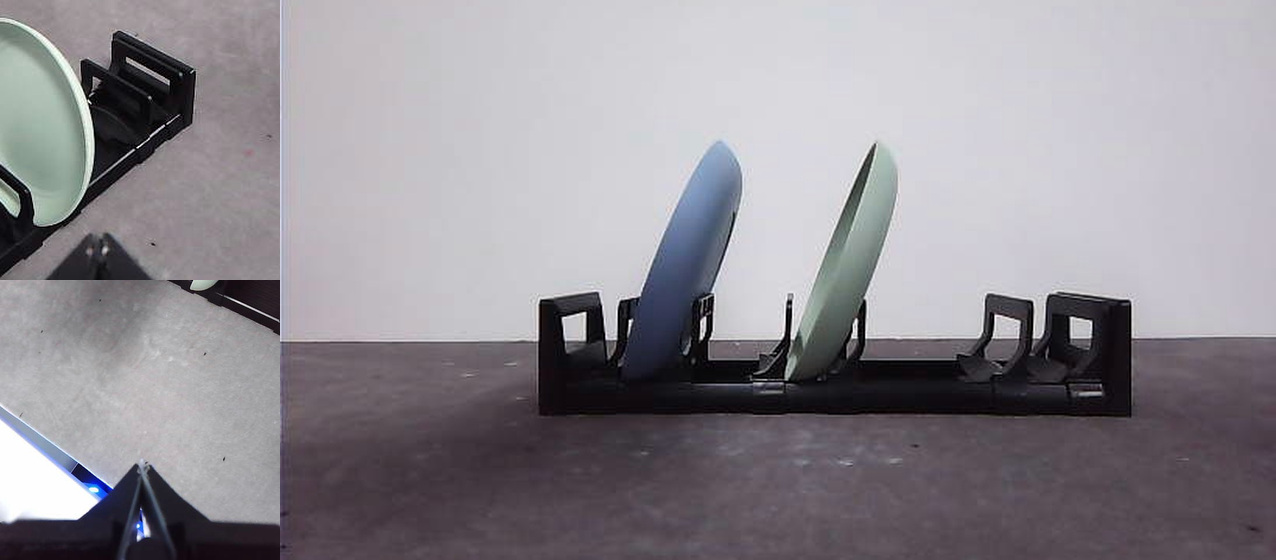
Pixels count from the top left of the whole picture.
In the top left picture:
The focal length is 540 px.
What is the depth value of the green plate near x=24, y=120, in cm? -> 52.3 centimeters, roughly.
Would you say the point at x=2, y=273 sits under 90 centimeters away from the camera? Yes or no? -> Yes
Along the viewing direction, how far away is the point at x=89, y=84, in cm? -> 62.3 centimeters.
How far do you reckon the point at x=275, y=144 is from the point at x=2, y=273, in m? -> My estimate is 0.321 meters.
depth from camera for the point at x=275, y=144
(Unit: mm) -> Roughly 605 millimeters from the viewpoint.
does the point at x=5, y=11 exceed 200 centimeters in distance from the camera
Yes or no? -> No
